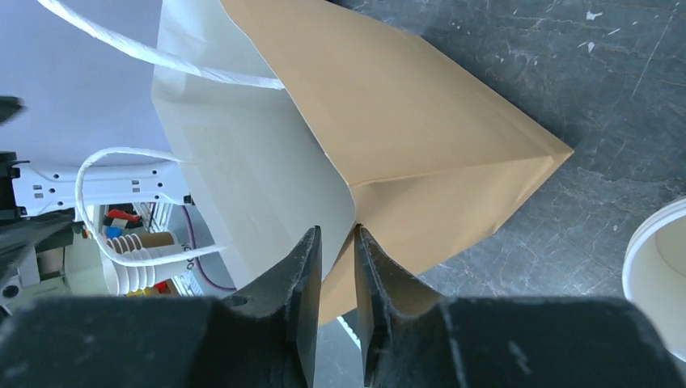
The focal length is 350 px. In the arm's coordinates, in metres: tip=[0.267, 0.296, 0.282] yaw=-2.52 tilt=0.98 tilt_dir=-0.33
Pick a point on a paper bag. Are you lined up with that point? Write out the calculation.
Paper bag: at (442, 157)
Where the gripper would land if lowered straight down: (382, 221)
Offset right in the image ≈ 0.019 m
Offset up in the image ≈ 0.032 m
Image right, in the arm's axes = (cos(yaw), sin(yaw)) = (cos(-2.52), sin(-2.52)) = (-0.813, -0.582)
Image up, in the arm's axes = (-sin(yaw), cos(yaw)) = (0.582, -0.813)
Move = offset right × image right + offset up × image up = 0.019 × (-0.813, -0.582) + 0.032 × (0.582, -0.813) = (0.003, -0.037) m
New position = tip + move = (0.267, 0.296) + (0.003, -0.037) = (0.270, 0.259) m
Distance to move = √(0.003² + (-0.037)²) = 0.037 m
Lined up (within 0.02 m)? 0.037 ≥ 0.02, so no
